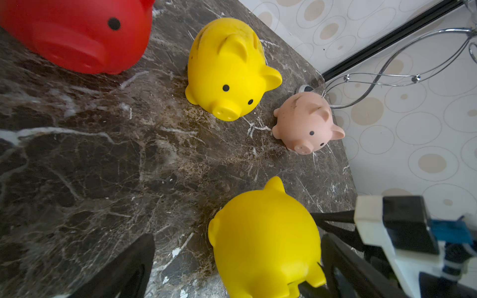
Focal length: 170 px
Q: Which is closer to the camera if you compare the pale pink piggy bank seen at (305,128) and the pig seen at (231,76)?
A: The pig is closer to the camera.
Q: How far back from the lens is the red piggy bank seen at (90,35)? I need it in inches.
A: The depth is 4.4 in.
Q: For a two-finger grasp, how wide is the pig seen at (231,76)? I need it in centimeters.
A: I'd put it at 11.4 cm.
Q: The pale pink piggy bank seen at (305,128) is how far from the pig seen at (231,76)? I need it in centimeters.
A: About 17.6 cm.
